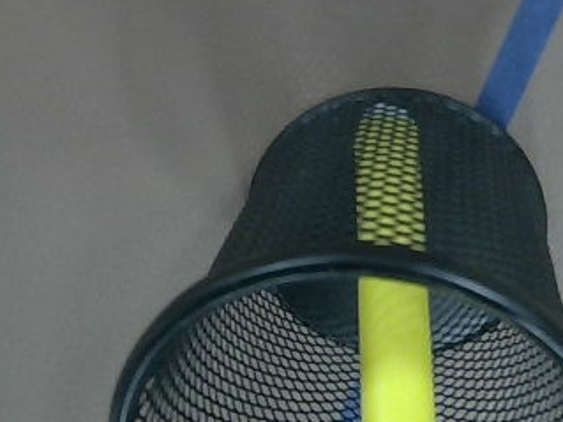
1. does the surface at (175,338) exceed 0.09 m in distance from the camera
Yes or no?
yes
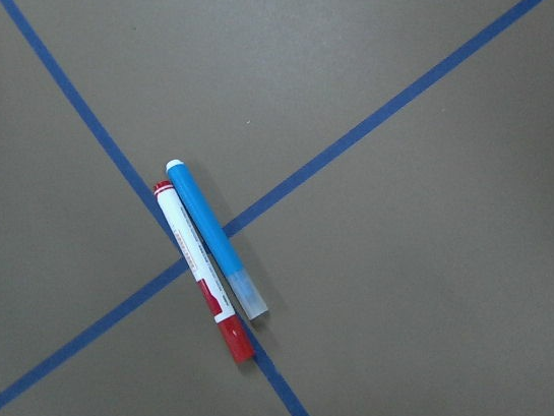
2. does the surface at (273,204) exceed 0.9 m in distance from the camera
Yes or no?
no
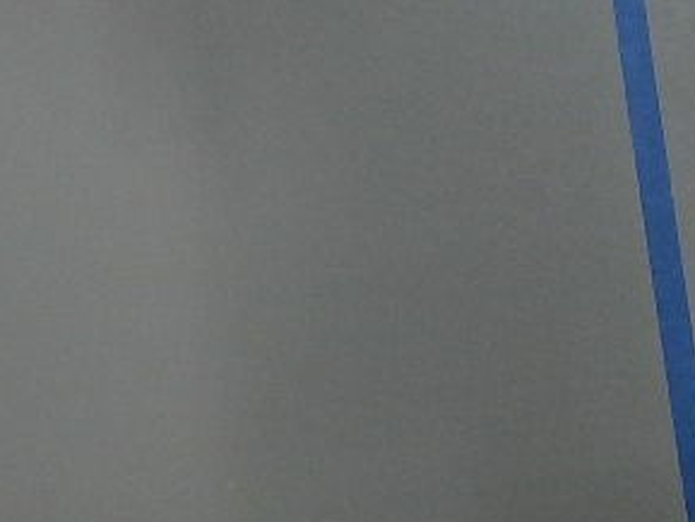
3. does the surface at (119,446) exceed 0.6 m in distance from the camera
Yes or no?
no
